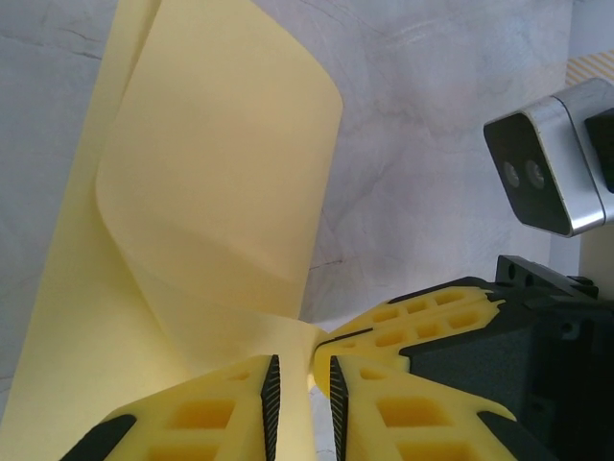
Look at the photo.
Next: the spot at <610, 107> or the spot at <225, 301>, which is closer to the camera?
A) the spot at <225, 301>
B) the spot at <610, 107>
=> B
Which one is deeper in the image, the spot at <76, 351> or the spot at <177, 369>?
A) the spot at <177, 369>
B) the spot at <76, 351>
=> A
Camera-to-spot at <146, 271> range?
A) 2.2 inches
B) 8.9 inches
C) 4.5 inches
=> C
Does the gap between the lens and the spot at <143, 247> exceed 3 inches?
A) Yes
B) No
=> A
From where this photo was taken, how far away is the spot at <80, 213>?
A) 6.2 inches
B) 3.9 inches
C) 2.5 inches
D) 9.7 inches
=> B
